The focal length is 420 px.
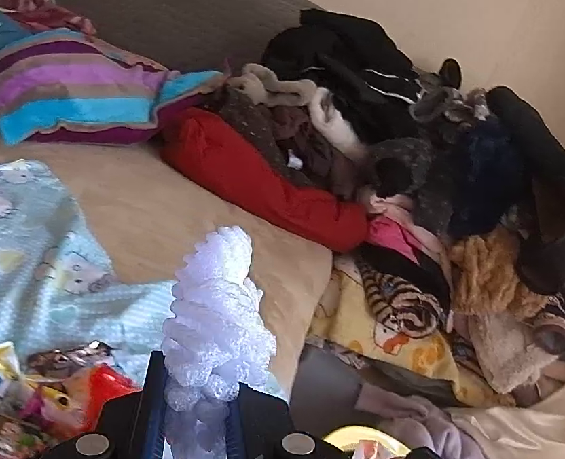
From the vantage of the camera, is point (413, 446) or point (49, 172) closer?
point (49, 172)

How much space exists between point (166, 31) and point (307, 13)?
1.911 feet

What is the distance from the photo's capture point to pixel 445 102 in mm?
1009

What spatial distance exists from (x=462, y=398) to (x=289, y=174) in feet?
2.32

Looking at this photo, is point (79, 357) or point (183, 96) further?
point (183, 96)

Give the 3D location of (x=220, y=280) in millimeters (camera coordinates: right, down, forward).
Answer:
(-18, 15, 120)

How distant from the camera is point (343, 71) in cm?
105.1

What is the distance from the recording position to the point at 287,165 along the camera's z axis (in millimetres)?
1016

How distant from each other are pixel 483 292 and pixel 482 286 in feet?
0.04

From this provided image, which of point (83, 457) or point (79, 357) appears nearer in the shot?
point (83, 457)

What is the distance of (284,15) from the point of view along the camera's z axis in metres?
1.42

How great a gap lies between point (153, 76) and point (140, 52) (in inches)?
24.25

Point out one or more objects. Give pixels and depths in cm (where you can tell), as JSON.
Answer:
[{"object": "white foam fruit net", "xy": [214, 309]}, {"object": "striped pillow", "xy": [68, 85], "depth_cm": 63.0}]

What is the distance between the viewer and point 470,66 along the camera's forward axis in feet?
5.09

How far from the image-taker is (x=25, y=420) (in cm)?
21.4

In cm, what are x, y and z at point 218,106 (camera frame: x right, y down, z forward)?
(-13.4, -27.4, 89.7)

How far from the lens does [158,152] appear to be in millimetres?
907

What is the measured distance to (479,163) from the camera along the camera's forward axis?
3.030 feet
